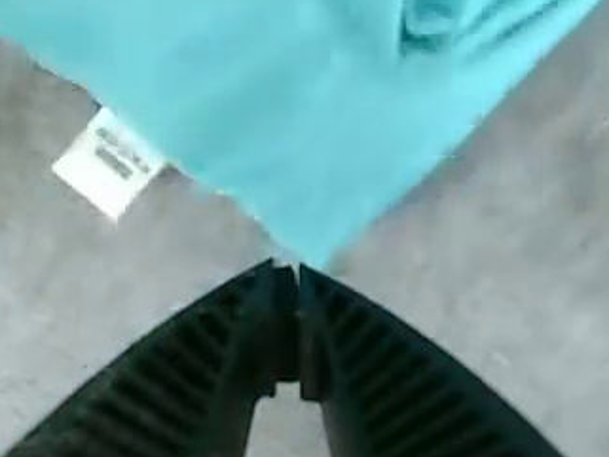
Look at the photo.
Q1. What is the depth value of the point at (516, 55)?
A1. 15.3 cm

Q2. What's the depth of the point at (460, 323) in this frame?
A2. 19.8 cm

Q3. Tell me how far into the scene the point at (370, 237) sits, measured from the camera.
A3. 18.7 cm

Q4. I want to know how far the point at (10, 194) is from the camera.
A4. 19.5 cm

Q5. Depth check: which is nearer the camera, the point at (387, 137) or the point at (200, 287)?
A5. the point at (387, 137)

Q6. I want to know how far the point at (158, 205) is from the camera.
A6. 19.0 cm

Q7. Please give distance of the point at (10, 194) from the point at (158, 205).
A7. 3.3 cm

